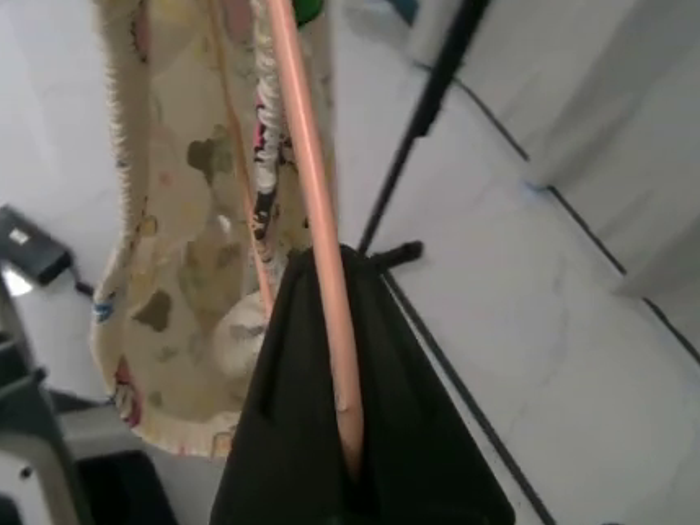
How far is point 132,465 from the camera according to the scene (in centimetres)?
70.2

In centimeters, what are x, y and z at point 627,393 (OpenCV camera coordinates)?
(62.7, 30.2, 128.2)

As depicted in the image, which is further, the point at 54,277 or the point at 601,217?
the point at 601,217

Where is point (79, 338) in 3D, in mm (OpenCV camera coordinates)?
(-559, 156, 1020)

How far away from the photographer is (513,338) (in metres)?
1.297

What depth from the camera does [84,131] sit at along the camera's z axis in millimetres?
1321

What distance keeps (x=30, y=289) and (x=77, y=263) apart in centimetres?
11.2

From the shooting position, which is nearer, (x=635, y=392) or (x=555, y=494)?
(x=555, y=494)

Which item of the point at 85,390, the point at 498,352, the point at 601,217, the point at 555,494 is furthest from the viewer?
the point at 601,217

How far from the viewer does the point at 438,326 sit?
1.267 m

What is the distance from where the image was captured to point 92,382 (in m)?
0.979

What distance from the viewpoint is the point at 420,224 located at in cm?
143.2

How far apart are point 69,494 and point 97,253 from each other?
907 millimetres

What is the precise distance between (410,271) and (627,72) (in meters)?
0.669

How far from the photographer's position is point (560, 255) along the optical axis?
1.477 metres

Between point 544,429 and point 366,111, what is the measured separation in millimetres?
999

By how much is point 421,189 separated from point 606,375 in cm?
64.3

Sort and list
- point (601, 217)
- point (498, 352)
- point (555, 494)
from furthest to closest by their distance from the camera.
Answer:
point (601, 217)
point (498, 352)
point (555, 494)

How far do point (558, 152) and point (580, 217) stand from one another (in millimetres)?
195

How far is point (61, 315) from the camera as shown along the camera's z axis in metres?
1.031

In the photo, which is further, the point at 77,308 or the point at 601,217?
the point at 601,217

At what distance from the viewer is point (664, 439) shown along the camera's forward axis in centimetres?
123.6

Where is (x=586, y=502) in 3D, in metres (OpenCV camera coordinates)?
(0.472, 0.487, 1.114)
